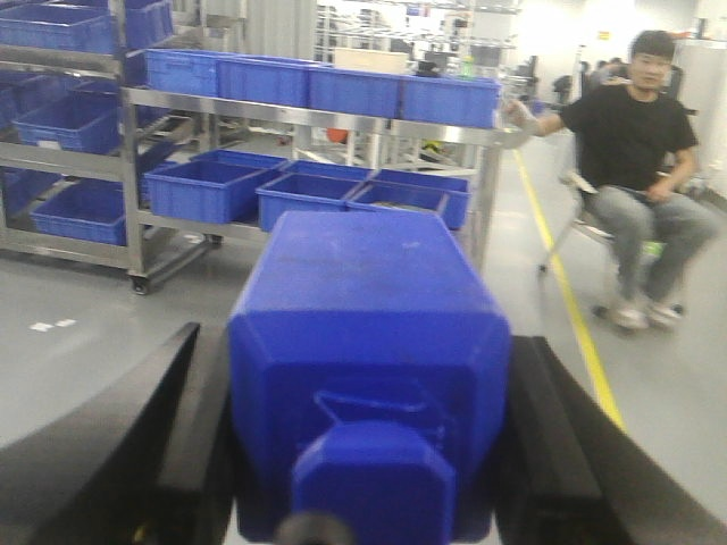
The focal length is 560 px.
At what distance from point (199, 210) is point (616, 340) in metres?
1.83

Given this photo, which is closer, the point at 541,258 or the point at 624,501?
the point at 624,501

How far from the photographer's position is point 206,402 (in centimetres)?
8.9

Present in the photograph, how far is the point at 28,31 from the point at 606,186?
2.63 metres

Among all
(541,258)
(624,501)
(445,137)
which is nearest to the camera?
(624,501)

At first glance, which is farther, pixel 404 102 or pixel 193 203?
pixel 193 203

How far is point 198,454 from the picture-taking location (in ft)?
0.26

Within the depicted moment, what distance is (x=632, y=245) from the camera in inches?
98.00

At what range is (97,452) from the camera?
69mm

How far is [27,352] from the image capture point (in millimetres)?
2033

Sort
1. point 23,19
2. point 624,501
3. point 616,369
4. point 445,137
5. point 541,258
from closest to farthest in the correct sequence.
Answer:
point 624,501 → point 445,137 → point 616,369 → point 23,19 → point 541,258

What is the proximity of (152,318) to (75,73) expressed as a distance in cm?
106.5

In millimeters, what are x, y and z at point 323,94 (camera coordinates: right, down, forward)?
(-90, -570, 2111)

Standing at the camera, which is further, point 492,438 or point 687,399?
point 687,399

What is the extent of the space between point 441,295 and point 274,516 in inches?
1.71

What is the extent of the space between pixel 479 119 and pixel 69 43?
5.488ft

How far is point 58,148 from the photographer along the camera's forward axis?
2461mm

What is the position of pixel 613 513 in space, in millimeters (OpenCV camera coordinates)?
(32, 32, 68)

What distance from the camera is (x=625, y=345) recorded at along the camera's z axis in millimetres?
2381

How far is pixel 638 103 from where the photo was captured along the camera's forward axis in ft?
8.72

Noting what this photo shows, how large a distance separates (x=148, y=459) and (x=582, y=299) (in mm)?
2973

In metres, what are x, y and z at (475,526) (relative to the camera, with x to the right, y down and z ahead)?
(0.021, 0.045, 0.092)

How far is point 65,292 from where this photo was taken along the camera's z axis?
2485 mm
